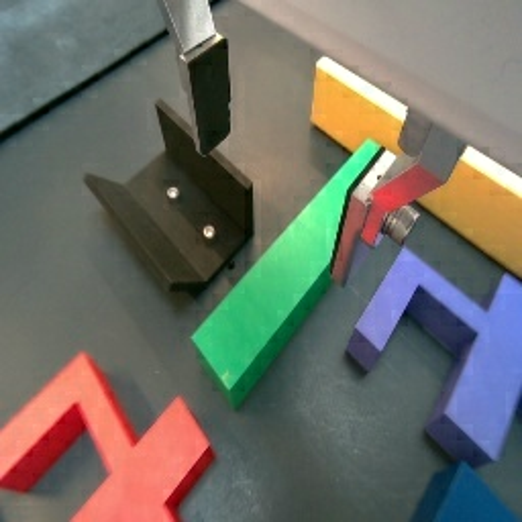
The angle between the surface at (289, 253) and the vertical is 90 deg.
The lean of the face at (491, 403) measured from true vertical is 88 deg.
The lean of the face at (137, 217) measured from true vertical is 40 deg.
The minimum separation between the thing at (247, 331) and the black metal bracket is 32 mm.
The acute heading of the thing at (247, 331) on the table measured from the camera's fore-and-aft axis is 45 deg.
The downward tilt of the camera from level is 56 deg.
